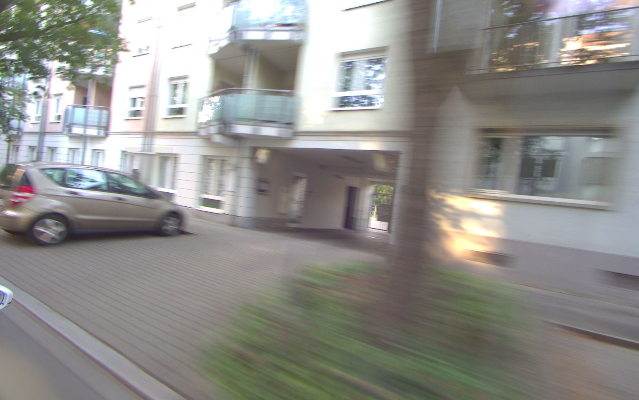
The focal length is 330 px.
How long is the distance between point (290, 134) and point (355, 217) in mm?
9934

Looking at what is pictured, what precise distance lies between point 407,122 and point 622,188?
21.1ft

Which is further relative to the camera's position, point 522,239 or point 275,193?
point 275,193

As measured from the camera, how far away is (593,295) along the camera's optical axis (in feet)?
20.5

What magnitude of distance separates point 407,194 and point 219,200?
1073 cm

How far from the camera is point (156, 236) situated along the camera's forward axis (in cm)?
857

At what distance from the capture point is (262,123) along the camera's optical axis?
1011 cm

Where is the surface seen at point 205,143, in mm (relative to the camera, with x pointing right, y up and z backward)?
(-4315, 2345, -12306)

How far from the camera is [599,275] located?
6.23m

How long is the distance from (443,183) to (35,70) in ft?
36.7

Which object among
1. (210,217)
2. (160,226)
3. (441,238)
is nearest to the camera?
(441,238)

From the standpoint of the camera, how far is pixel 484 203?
7.36m

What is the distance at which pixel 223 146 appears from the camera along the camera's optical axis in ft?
38.7

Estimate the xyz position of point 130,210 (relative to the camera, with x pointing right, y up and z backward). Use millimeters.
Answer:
(-4360, -26, -7533)

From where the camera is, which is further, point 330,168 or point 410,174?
point 330,168

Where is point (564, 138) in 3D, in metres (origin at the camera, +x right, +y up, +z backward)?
(1.16, 0.32, -1.56)

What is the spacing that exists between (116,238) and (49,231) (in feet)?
4.89

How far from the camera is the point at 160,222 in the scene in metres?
8.23

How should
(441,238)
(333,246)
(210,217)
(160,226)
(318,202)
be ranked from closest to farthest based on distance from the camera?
(441,238)
(160,226)
(333,246)
(210,217)
(318,202)

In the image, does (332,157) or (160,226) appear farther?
(332,157)

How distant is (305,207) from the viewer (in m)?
14.6

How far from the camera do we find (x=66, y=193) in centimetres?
651

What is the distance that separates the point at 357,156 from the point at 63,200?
8.10 meters
